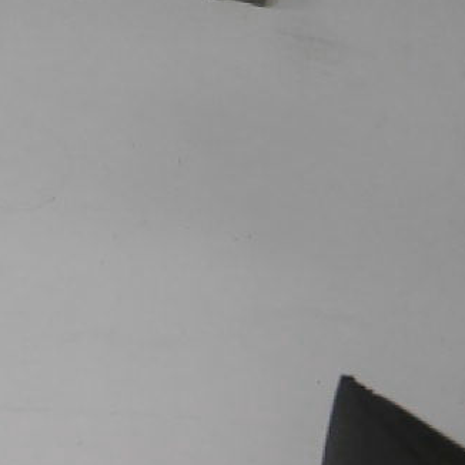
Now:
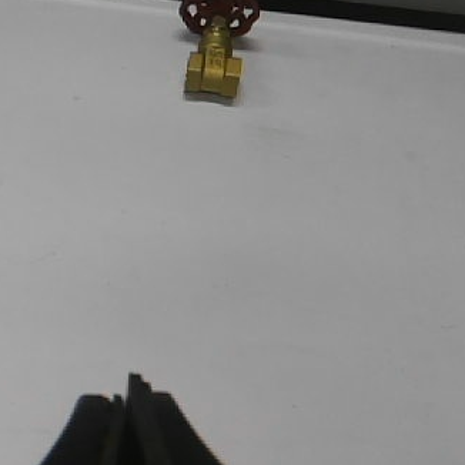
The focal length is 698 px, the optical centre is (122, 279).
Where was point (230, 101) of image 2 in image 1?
[262, 1]
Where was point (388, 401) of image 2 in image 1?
[423, 378]
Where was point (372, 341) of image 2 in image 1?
[411, 307]
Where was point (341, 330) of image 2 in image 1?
[376, 293]
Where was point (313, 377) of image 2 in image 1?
[341, 349]
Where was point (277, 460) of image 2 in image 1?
[297, 445]
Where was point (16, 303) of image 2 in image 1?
[11, 259]
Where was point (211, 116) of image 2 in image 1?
[239, 21]
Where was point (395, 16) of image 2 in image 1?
out of view
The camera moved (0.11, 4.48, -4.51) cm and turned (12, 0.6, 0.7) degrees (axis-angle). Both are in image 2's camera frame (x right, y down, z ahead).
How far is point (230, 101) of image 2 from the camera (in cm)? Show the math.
Match in image 1: (262, 1)
Lens distortion: small
Without the rotation = (262, 1) rotated by (-12, -0.6, -0.7) degrees = (244, 158)
Parallax in y = 158 − 101 = 57 px
Pixels from centre = 158 − 279 = -121 px
Depth = (focal length × move down − pixels from centre × move ahead) ÷ parallax = (698 × 4.48 − (-121) × (-4.51)) ÷ 57 = (3127.04 − 545.71) ÷ 57 = 2581.33 ÷ 57 = 45.3 cm
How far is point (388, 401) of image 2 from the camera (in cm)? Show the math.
Match in image 1: (423, 378)
Lens distortion: small
Without the rotation = (423, 378) rotated by (-12, -0.6, -0.7) degrees = (432, 529)
Parallax in y = 529 − 401 = 128 px
Pixels from centre = 529 − 279 = 250 px
Depth = (focal length × move down − pixels from centre × move ahead) ÷ parallax = (698 × 4.48 − 250 × (-4.51)) ÷ 128 = (3127.04 − (-1127.5)) ÷ 128 = 4254.54 ÷ 128 = 33.2 cm
